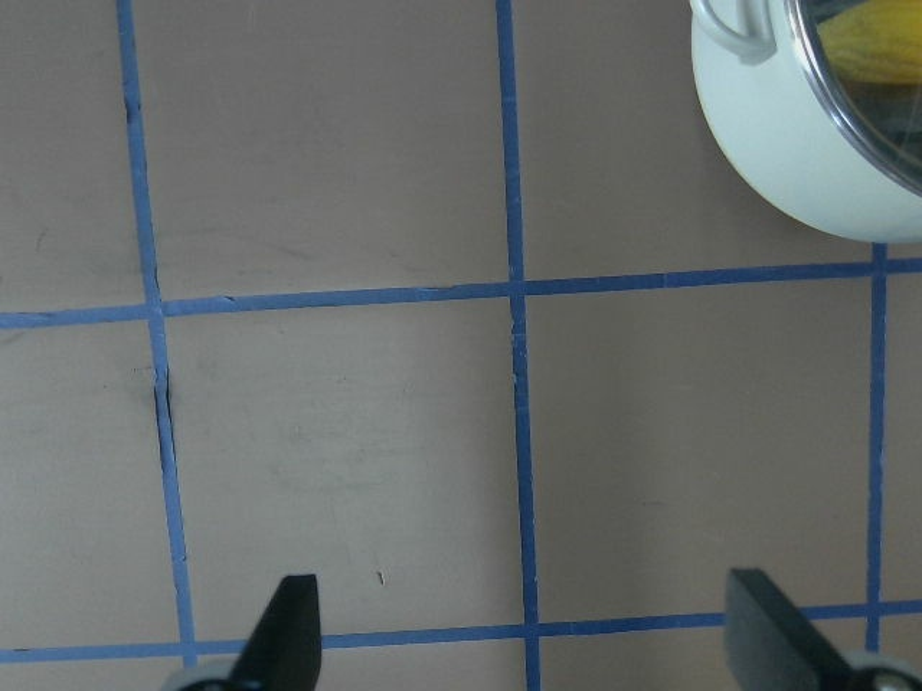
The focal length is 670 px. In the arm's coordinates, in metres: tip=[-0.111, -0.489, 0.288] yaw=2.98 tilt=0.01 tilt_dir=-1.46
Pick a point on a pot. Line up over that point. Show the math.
Pot: at (821, 136)
Going straight down, the gripper lands at: (485, 393)
Error right in the image ≈ 0.156 m
Error up in the image ≈ 0.141 m
Image right, in the arm's axes = (cos(yaw), sin(yaw)) = (cos(2.98), sin(2.98)) = (-0.987, 0.161)
Image up, in the arm's axes = (-sin(yaw), cos(yaw)) = (-0.161, -0.987)
Move = error right * image right + error up * image up = 0.156 * (-0.987, 0.161) + 0.141 * (-0.161, -0.987) = (-0.177, -0.114) m
Target = tip + move = (-0.111, -0.489) + (-0.177, -0.114) = (-0.288, -0.603) m
Length of the move = sqrt((-0.177)^2 + (-0.114)^2) = 0.211 m
Lined up to begin with (within 0.02 m)? 0.211 >= 0.02, so no
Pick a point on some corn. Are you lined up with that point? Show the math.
Corn: at (872, 42)
Going straight down, the gripper lands at: (485, 393)
Error right in the image ≈ 0.198 m
Error up in the image ≈ 0.194 m
Image right, in the arm's axes = (cos(yaw), sin(yaw)) = (cos(2.98), sin(2.98)) = (-0.987, 0.161)
Image up, in the arm's axes = (-sin(yaw), cos(yaw)) = (-0.161, -0.987)
Move = error right * image right + error up * image up = 0.198 * (-0.987, 0.161) + 0.194 * (-0.161, -0.987) = (-0.227, -0.160) m
Target = tip + move = (-0.111, -0.489) + (-0.227, -0.160) = (-0.338, -0.649) m
Length of the move = sqrt((-0.227)^2 + (-0.160)^2) = 0.278 m
Lined up (within 0.02 m)? 0.278 >= 0.02, so no
